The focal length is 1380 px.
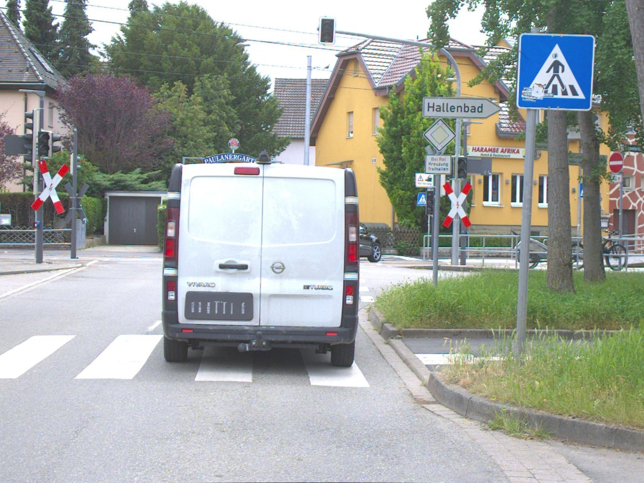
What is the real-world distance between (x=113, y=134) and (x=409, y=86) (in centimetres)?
1419

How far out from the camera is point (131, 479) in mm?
7719

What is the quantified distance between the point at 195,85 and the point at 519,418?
62.2 meters

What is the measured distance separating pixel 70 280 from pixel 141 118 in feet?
131

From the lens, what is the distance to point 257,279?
1229 cm

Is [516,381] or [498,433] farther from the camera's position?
[516,381]

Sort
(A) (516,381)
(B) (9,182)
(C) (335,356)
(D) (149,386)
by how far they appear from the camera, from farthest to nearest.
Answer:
(B) (9,182) → (C) (335,356) → (D) (149,386) → (A) (516,381)

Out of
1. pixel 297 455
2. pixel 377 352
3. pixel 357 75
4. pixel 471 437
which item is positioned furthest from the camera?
pixel 357 75

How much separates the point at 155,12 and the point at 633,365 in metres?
70.2

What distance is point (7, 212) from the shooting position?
2153 inches

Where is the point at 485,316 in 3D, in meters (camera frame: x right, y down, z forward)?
(1.93, 0.87, 16.31)

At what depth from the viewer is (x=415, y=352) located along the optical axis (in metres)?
14.8

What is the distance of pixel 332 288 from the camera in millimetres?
12367

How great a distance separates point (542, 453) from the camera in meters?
8.96

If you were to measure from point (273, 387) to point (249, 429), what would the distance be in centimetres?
234

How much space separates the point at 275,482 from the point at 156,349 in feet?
22.7

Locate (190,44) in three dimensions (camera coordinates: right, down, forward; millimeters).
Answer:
(-7104, -10609, 74681)

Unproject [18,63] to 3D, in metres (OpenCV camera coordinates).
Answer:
(-14.82, -8.63, 67.20)

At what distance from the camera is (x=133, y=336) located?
51.9ft

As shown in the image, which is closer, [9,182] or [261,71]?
[9,182]

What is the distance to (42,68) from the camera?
66815mm

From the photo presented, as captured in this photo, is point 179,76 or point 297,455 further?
point 179,76

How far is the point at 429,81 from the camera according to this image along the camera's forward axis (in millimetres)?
63395
